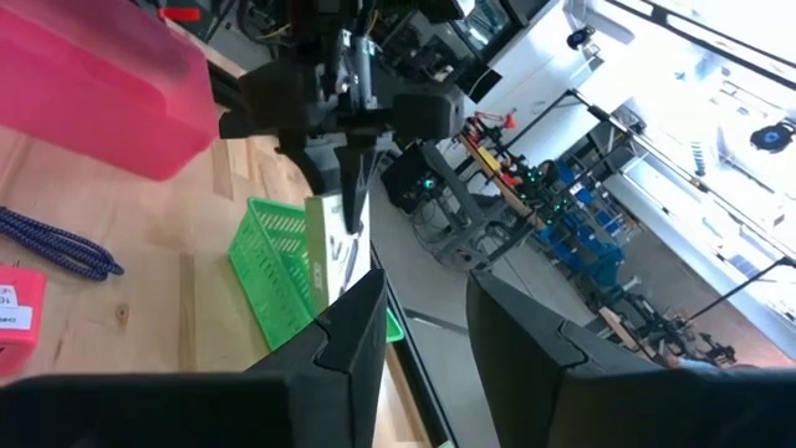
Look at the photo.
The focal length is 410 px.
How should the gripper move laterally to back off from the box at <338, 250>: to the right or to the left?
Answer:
right
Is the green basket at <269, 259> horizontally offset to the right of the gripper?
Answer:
nope
